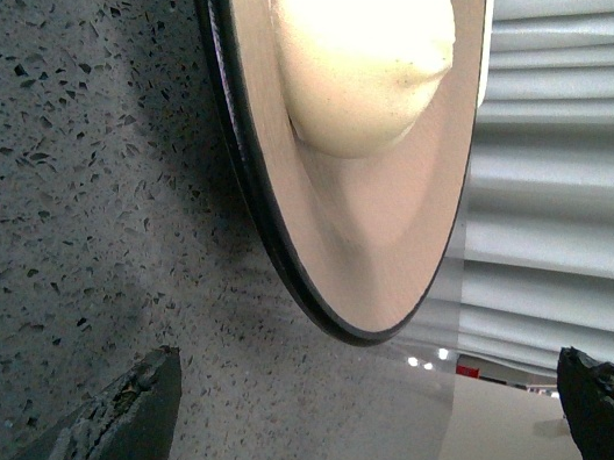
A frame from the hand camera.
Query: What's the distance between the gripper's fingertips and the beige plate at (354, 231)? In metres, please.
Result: Roughly 0.069 metres.
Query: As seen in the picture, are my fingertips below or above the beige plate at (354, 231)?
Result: Below.
